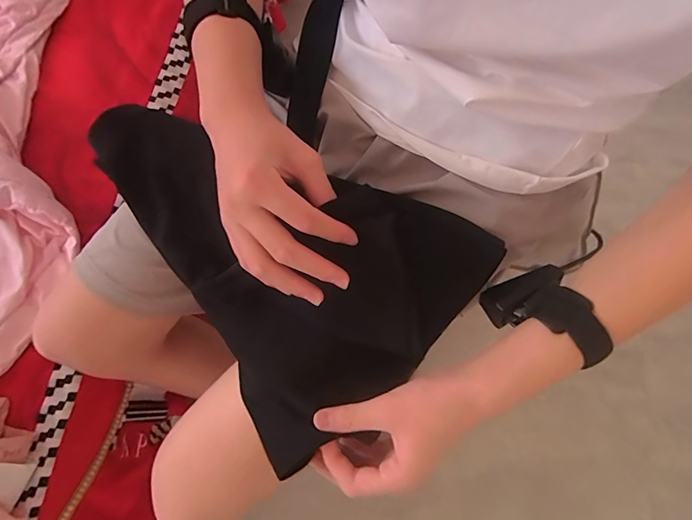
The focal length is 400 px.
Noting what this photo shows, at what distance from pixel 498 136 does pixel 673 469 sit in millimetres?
935

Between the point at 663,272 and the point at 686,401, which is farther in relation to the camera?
the point at 686,401

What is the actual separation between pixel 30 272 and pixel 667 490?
3.963ft

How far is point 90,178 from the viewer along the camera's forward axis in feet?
1.899

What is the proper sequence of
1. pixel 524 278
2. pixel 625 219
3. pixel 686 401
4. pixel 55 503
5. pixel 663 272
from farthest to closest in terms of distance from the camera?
pixel 625 219
pixel 686 401
pixel 55 503
pixel 524 278
pixel 663 272

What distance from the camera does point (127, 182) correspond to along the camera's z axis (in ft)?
1.243

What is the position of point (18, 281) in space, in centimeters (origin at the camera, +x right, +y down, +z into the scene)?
(-41.1, 2.7, 50.5)

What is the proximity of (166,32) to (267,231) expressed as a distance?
0.585 m

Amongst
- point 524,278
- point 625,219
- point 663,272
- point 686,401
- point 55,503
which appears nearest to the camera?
point 663,272

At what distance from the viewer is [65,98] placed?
594 mm

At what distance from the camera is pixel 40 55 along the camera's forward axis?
60.4cm

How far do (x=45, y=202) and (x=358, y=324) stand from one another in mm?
437

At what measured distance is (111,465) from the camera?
1.865 ft

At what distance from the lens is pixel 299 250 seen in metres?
0.289

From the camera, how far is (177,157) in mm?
389

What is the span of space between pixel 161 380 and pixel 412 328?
1.192ft

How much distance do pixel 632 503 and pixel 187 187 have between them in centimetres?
102.9

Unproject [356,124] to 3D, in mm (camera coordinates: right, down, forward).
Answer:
(10, -125, 370)

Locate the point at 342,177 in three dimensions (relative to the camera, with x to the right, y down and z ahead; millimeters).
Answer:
(-4, -79, 386)

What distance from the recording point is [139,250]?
406mm

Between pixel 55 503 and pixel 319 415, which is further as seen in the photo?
pixel 55 503

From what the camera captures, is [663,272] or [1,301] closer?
[663,272]

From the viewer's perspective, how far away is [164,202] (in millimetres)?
383
